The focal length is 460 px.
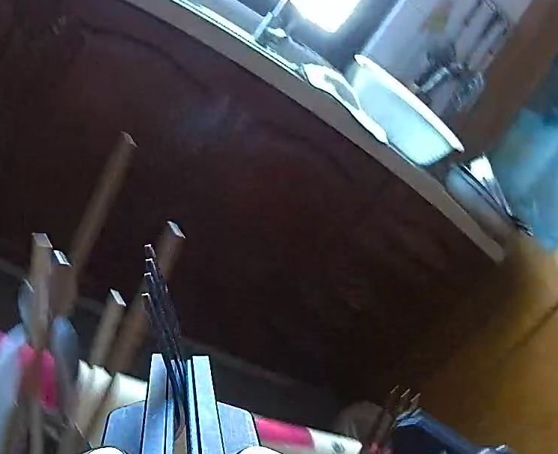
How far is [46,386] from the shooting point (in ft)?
0.657

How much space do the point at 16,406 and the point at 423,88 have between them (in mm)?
1489

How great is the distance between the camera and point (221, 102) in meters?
0.904

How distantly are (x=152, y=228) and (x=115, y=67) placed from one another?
0.382 m

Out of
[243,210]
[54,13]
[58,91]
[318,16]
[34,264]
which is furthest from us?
[318,16]

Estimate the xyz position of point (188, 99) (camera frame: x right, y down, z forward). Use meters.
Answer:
(-0.173, -0.256, 0.885)

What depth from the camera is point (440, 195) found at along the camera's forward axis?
1130 millimetres

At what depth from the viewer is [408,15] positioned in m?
1.443

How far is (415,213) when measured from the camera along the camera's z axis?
1.144m

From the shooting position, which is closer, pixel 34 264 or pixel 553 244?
pixel 34 264

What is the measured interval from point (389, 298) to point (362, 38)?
34.25 inches

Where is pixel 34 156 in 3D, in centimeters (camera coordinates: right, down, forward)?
(-50.7, -15.7, 87.1)

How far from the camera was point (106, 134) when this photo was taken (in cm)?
88.6

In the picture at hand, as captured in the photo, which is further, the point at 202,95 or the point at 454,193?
the point at 454,193

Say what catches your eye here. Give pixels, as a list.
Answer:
- silver metal fork (162, 307)

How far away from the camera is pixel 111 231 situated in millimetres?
1008

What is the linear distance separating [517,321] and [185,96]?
1.066m

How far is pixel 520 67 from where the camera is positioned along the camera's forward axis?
5.021ft
